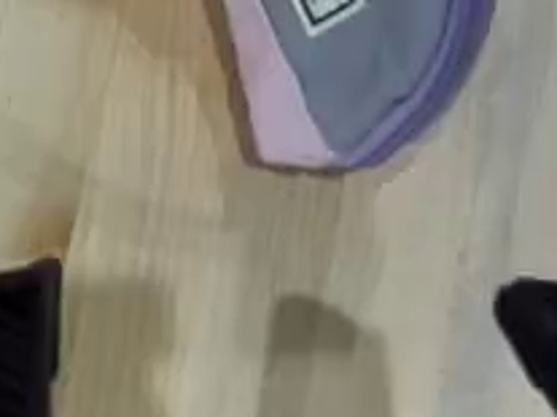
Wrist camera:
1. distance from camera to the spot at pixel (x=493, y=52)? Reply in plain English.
Roughly 15.4 inches.
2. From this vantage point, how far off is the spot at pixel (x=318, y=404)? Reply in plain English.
13.7 inches, roughly.
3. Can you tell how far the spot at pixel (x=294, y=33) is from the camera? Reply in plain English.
I'd estimate 12.5 inches.
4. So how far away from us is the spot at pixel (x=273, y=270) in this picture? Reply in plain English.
The depth is 13.8 inches.
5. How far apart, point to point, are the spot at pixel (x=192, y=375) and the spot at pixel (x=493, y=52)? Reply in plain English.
approx 6.5 inches
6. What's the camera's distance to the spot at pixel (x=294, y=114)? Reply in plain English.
12.8 inches.
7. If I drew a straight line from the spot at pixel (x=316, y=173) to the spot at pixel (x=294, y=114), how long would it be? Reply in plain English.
It's about 1.6 inches.
